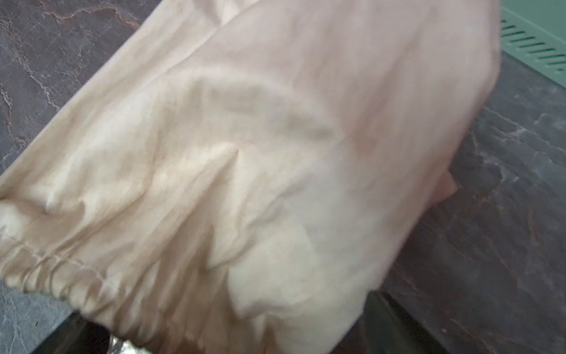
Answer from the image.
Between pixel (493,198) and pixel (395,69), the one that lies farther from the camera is pixel (493,198).
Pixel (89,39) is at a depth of 9 inches.
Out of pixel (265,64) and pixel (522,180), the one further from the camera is pixel (522,180).
